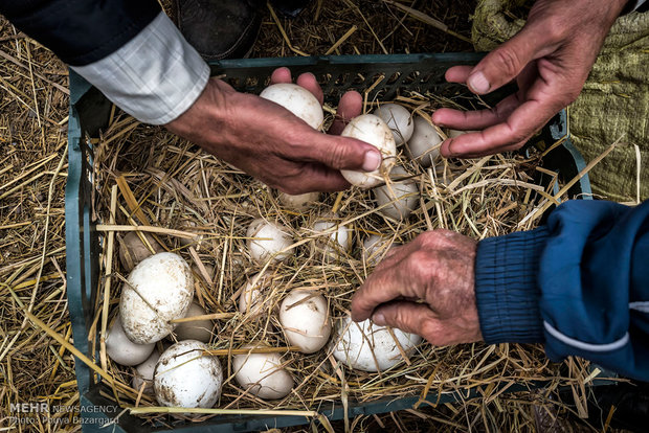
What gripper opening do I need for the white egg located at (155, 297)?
About 2.4 inches.
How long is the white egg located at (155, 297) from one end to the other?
close to 3.4 inches
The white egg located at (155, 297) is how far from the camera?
21.3 inches from the camera.
